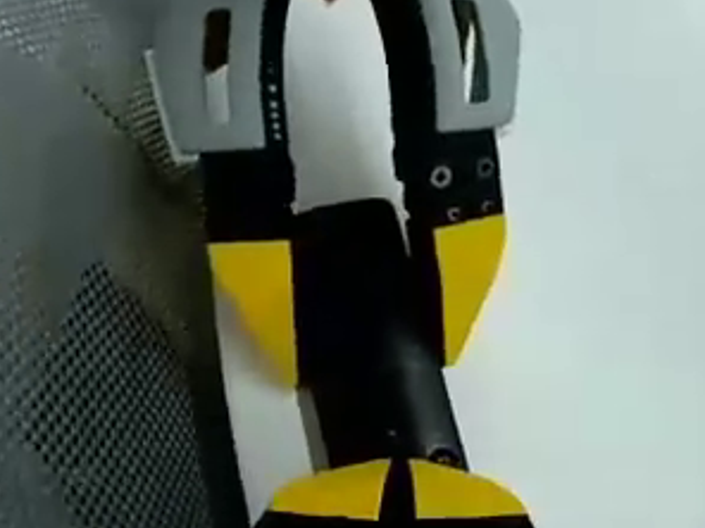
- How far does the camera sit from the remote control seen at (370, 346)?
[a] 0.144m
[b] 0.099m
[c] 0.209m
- [a]
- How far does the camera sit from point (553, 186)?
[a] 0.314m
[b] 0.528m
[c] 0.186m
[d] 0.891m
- [c]
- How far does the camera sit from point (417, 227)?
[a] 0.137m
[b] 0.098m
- [a]
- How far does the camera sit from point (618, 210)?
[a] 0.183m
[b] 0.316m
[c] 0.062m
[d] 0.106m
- [a]
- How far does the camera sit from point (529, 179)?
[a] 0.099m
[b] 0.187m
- [b]
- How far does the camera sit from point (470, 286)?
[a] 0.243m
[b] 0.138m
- [b]
